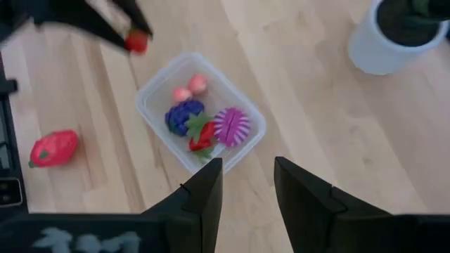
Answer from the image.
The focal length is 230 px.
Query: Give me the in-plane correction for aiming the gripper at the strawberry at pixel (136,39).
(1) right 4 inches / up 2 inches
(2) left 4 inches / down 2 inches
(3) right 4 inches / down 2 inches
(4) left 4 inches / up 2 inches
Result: 4
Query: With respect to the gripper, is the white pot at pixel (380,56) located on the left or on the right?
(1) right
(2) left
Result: 1
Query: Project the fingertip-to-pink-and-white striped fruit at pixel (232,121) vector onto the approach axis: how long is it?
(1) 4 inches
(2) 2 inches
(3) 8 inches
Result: 3
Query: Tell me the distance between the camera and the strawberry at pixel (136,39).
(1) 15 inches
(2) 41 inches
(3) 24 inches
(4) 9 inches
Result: 4
